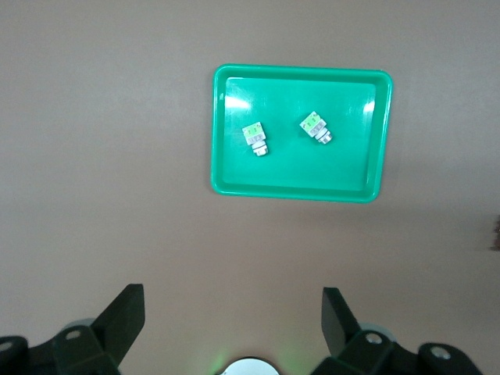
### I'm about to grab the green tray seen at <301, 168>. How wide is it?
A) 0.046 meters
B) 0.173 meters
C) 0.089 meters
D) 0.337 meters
D

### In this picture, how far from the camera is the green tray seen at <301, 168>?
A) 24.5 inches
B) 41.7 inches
A

